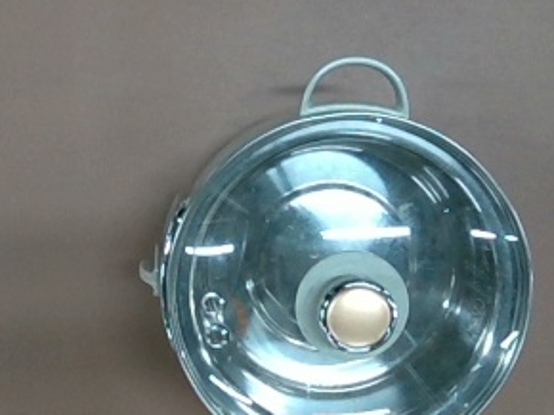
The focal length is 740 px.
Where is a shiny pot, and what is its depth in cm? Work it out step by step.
Pixel: (337, 276)
Endpoints: (212, 411), (478, 164)
Size in the image = √((478 - 212)² + (411 - 164)²) = 363 px
Physical size ≈ 23.8 cm
Depth = focal length · physical size / size in the image = 740 · 23.8 / 363 = 48.5 cm
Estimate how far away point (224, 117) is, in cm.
60.4
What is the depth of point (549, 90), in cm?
59.4
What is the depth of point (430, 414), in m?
0.508
